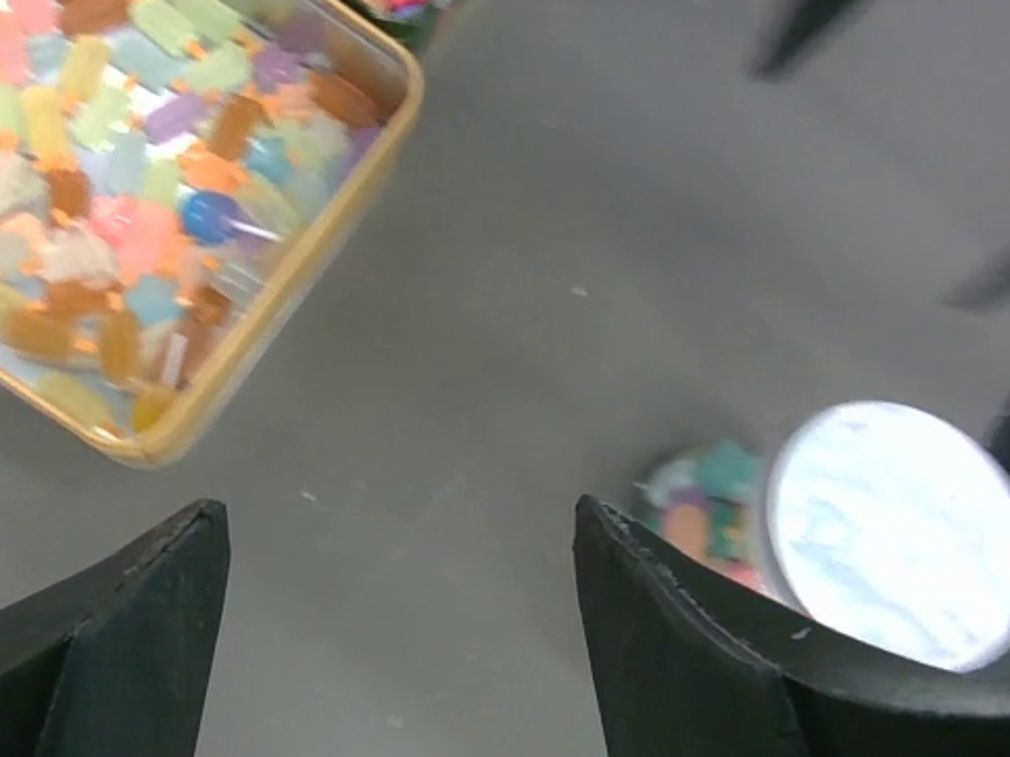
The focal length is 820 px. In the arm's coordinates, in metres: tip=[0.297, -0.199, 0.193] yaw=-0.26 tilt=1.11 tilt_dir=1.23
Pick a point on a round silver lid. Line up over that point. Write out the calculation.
Round silver lid: pixel (904, 545)
Going straight down, the gripper lands at: (329, 562)
Error right in the image ≈ 0.168 m
Error up in the image ≈ 0.001 m
Image right, in the arm's axes = (cos(yaw), sin(yaw)) = (cos(-0.26), sin(-0.26)) = (0.966, -0.257)
Image up, in the arm's axes = (-sin(yaw), cos(yaw)) = (0.257, 0.966)
Move = error right × image right + error up × image up = 0.168 × (0.966, -0.257) + 0.001 × (0.257, 0.966) = (0.163, -0.042) m
Goal = tip + move = (0.297, -0.199) + (0.163, -0.042) = (0.460, -0.241) m
Distance to move = √(0.163² + (-0.042)²) = 0.168 m
Lined up before moving (within 0.02 m)? 0.168 ≥ 0.02, so no
